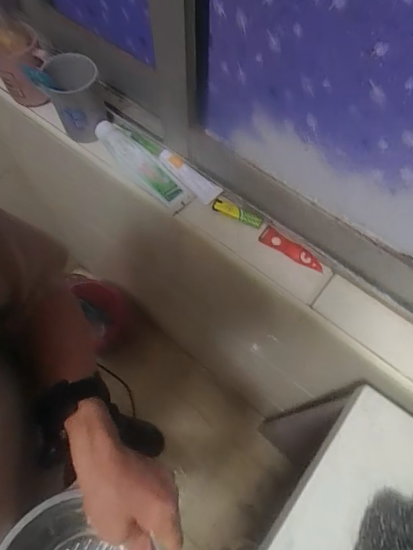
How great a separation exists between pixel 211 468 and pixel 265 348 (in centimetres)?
63.8

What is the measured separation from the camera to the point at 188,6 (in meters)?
0.416

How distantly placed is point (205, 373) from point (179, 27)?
105.9 cm

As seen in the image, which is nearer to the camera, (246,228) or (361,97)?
(361,97)

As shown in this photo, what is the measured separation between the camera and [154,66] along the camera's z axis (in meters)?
0.548

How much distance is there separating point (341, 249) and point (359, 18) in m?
0.288

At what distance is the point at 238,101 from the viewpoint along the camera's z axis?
45.2 centimetres

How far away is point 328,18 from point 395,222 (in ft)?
0.741

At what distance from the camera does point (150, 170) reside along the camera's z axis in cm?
59.0

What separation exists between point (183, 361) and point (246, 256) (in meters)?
0.817

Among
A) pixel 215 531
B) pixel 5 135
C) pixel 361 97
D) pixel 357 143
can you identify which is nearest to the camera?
pixel 361 97

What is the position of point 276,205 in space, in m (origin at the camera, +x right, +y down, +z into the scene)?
(0.099, -0.098, 0.537)

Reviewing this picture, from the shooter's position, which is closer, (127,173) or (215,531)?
(127,173)

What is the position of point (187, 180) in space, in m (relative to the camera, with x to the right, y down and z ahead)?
(-0.029, -0.147, 0.585)

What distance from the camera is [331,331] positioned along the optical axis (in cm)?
52.4

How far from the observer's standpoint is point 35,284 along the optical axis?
370mm

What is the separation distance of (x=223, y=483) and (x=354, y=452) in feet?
2.875

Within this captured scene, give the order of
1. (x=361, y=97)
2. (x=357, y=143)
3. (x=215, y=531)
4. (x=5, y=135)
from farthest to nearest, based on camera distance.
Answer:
(x=215, y=531) > (x=5, y=135) > (x=357, y=143) > (x=361, y=97)

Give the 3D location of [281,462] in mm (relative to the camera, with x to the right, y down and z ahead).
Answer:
(241, 605, 1220)

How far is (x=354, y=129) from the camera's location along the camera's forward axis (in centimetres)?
38.3

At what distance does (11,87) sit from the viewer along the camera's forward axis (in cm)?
60.8

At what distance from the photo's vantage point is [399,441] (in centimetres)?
46.7
